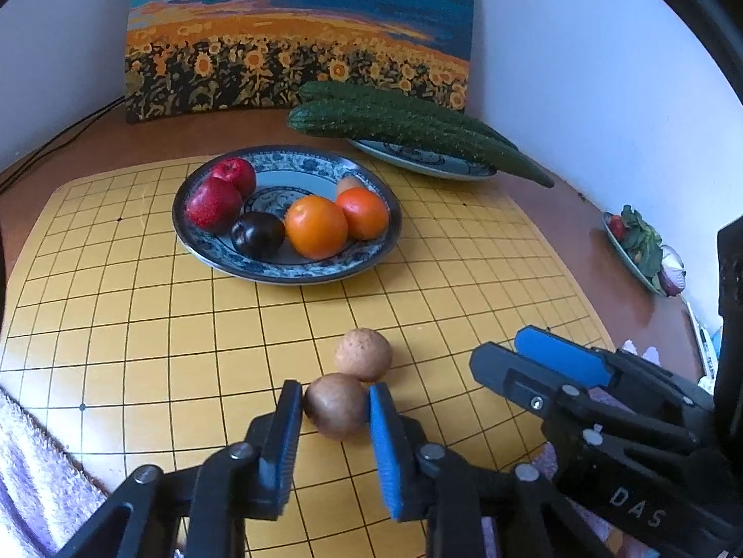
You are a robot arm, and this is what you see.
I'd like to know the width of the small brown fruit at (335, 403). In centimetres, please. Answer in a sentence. The real-world width of the small brown fruit at (335, 403) is close to 2.3 centimeters.
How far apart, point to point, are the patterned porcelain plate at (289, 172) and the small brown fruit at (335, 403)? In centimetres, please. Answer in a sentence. The actual distance between the patterned porcelain plate at (289, 172) and the small brown fruit at (335, 403) is close to 18.8 centimeters.
